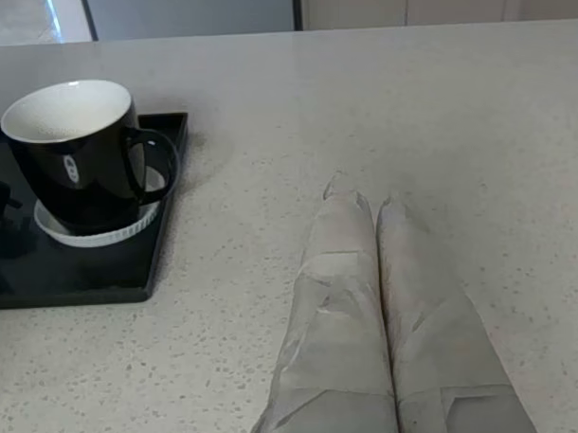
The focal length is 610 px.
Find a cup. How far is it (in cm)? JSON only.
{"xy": [59, 149], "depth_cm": 39.7}
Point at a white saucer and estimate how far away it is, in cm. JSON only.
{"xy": [101, 239], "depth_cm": 44.3}
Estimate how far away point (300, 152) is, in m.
0.53
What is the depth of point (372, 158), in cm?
51.7
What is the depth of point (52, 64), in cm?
64.9
